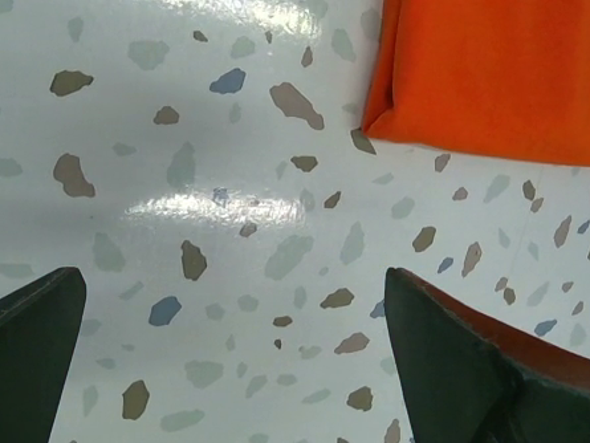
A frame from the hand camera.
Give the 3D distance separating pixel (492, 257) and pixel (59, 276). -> My estimate is 9.9 inches.
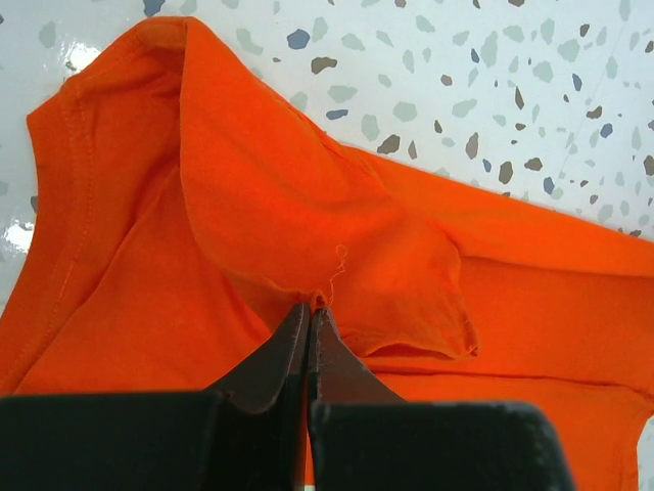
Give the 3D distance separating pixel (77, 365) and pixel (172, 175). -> My estimate is 5.1 inches.
